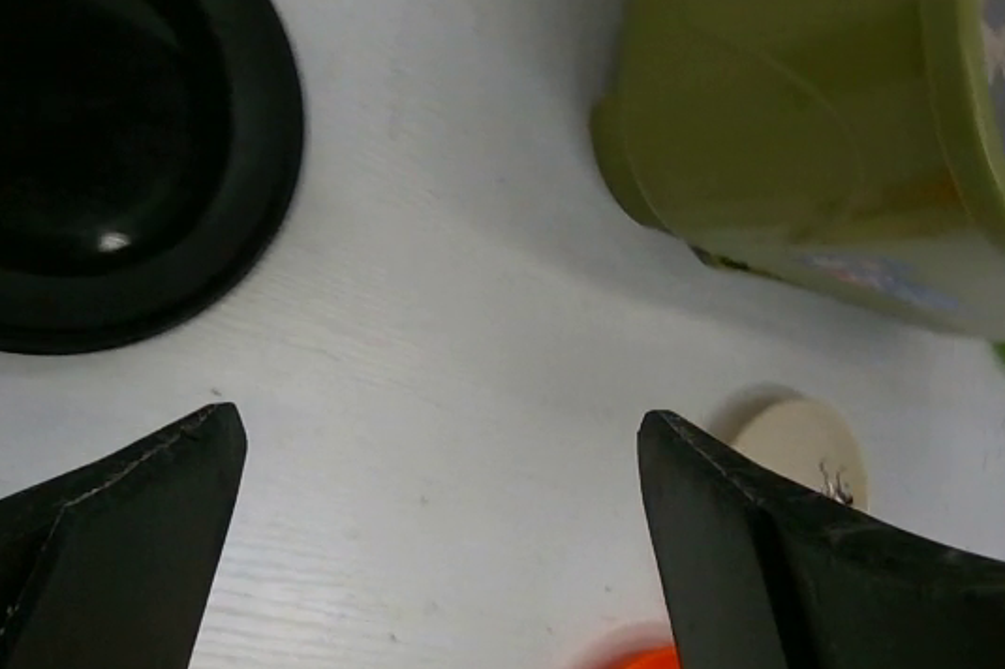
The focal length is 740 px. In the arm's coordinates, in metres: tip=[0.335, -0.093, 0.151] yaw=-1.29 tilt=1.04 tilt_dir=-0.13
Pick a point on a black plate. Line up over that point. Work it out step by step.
Black plate: pixel (55, 111)
Going straight down, the gripper lands at: (239, 397)
Offset right in the image ≈ -0.061 m
Offset up in the image ≈ 0.088 m
Image right, in the arm's axes = (cos(yaw), sin(yaw)) = (cos(-1.29), sin(-1.29)) = (0.277, -0.961)
Image up, in the arm's axes = (-sin(yaw), cos(yaw)) = (0.961, 0.277)
Move = offset right * image right + offset up * image up = -0.061 * (0.277, -0.961) + 0.088 * (0.961, 0.277) = (0.068, 0.083) m
New position = tip + move = (0.335, -0.093) + (0.068, 0.083) = (0.403, -0.010) m
Distance to move = sqrt(0.068^2 + 0.083^2) = 0.107 m
Lined up already (within 0.02 m)? 0.107 >= 0.02, so no
